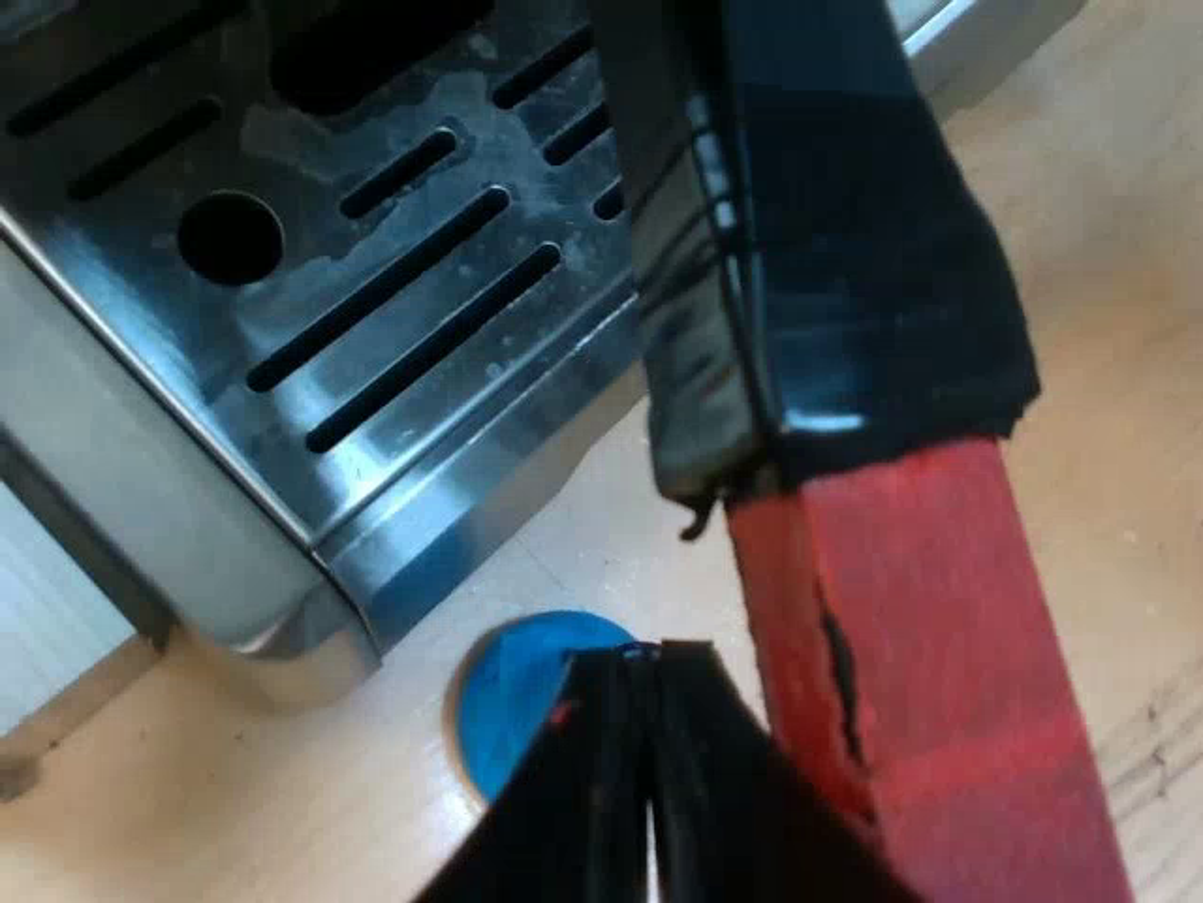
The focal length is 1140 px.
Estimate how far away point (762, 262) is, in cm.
9.5
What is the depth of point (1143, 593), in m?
0.327
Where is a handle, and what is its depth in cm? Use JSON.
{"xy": [828, 245], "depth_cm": 9.7}
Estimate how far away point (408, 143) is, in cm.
23.2
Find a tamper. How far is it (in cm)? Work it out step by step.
Pixel: (508, 697)
Edge pixels: (458, 751), (582, 612)
Size in the image = √((582 − 458)² + (751 − 612)²) = 186 px
Real size ≈ 4.2 cm
Distance from the camera = focal length × real size / size in the image = 1140 × 4.2 / 186 = 25.7 cm
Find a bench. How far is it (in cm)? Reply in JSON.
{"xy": [1109, 377], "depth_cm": 34.1}
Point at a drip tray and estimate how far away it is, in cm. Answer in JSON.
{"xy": [376, 283], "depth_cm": 22.3}
